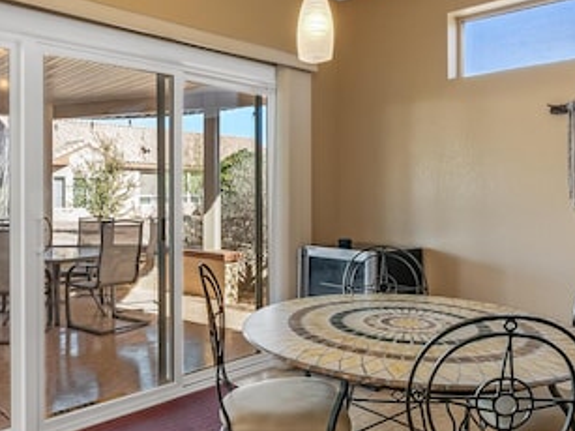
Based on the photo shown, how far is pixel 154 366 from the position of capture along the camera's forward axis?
3345 millimetres

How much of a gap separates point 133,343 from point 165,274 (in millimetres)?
586

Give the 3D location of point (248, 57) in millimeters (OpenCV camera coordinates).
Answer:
(-264, -1039, 3488)

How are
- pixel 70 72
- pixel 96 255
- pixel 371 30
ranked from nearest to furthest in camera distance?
pixel 70 72 < pixel 96 255 < pixel 371 30

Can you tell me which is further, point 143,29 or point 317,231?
point 317,231

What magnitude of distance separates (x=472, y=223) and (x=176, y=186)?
189 cm

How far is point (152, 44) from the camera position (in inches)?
120

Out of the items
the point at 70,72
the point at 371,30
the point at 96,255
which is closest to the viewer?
the point at 70,72

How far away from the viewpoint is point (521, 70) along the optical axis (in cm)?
329

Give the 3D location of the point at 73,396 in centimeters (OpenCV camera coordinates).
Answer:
(-120, 101, 298)

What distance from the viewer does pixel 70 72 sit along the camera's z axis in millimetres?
2795

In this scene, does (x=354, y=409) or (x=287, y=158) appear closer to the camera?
(x=354, y=409)

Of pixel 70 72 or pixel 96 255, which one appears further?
pixel 96 255

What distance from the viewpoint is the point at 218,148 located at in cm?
365

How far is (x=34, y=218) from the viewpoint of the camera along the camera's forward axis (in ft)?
8.61

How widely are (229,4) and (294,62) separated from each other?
62cm

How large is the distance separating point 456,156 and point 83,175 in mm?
2333

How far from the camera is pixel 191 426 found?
2877mm

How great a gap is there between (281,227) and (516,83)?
1755 mm

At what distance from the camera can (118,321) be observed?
11.8ft

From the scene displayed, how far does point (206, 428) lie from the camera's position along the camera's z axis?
2857 millimetres

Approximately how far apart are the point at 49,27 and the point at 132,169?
0.92 metres

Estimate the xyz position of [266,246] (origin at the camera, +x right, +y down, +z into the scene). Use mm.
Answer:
(-158, 220, 3905)
